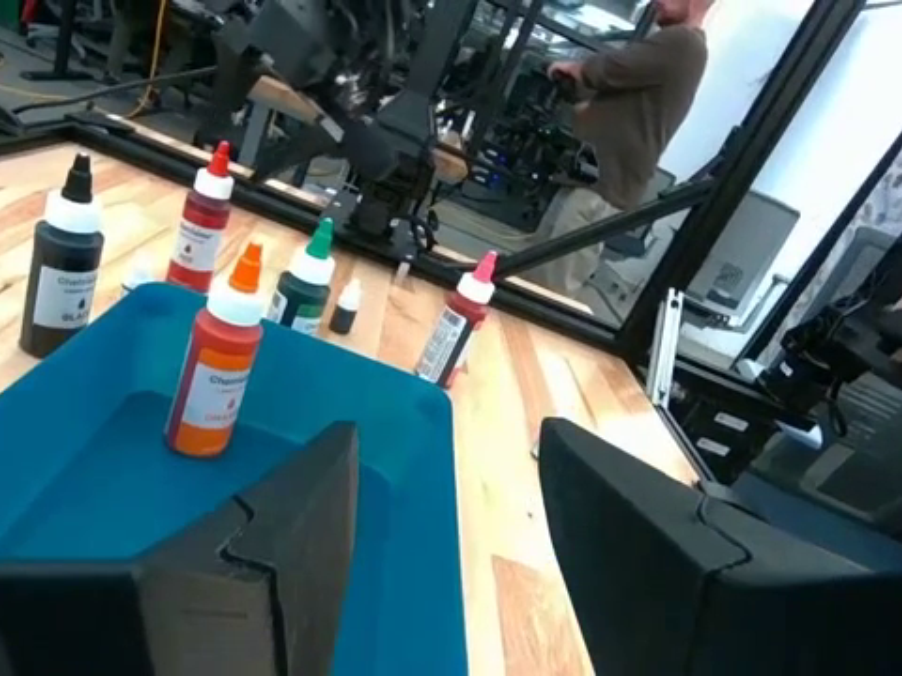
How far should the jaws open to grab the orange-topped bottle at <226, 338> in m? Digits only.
0.03

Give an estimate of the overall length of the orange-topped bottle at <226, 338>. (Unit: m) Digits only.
0.12

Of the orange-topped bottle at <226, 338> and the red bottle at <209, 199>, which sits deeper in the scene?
red bottle

